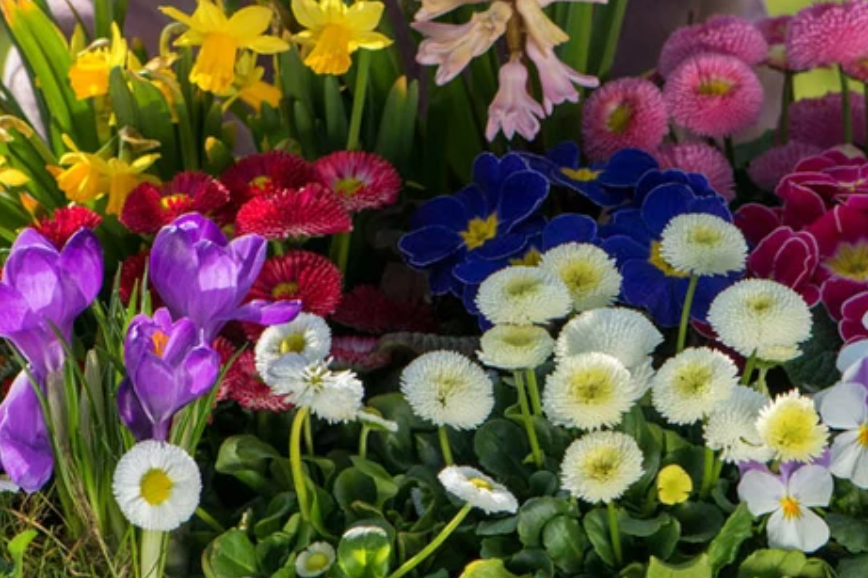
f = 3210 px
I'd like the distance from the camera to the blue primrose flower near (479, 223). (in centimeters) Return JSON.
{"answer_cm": 116.8}

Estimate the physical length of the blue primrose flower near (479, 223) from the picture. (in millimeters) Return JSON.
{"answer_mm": 58}

